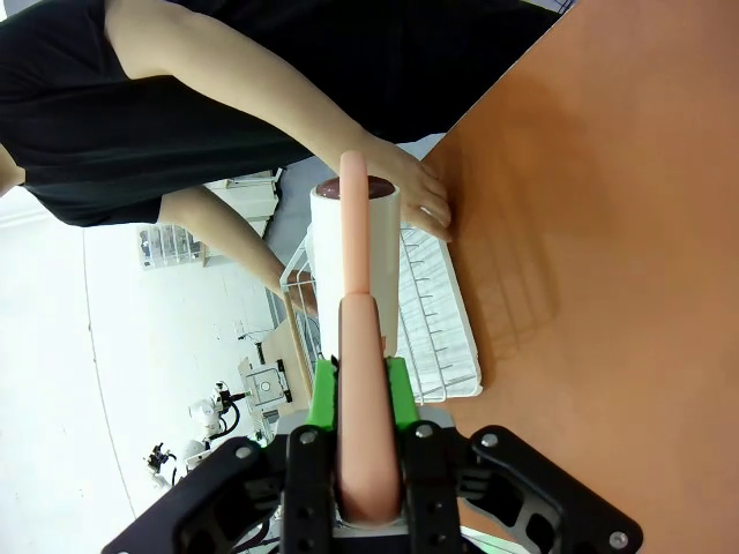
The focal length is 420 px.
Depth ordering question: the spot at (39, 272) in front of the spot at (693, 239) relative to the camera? no
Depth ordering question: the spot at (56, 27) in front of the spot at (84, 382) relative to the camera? yes
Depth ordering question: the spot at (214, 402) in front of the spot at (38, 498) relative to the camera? yes
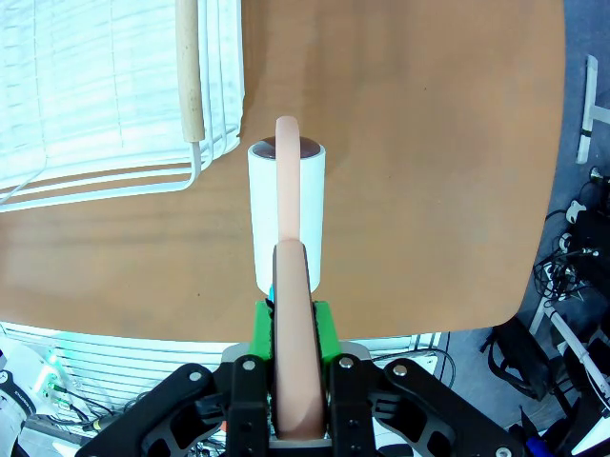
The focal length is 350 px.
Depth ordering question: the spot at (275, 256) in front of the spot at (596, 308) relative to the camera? yes
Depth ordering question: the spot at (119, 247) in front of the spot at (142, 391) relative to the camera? yes
